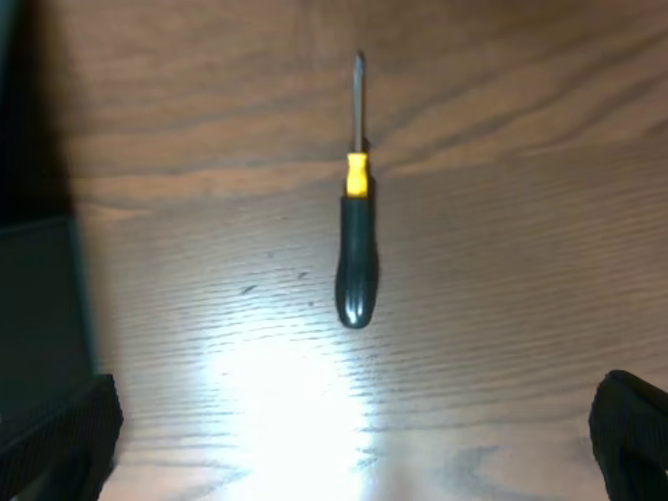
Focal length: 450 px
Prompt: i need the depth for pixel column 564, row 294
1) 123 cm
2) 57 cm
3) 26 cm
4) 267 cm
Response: 3) 26 cm

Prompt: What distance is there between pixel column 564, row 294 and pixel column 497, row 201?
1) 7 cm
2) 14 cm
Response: 1) 7 cm

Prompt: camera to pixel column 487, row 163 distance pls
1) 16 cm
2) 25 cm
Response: 2) 25 cm

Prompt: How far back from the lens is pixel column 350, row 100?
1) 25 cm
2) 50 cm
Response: 1) 25 cm

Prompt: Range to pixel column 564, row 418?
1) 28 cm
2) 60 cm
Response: 1) 28 cm

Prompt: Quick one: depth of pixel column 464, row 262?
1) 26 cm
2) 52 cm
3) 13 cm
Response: 1) 26 cm

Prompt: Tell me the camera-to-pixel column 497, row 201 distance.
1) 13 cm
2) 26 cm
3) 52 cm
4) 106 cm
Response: 2) 26 cm

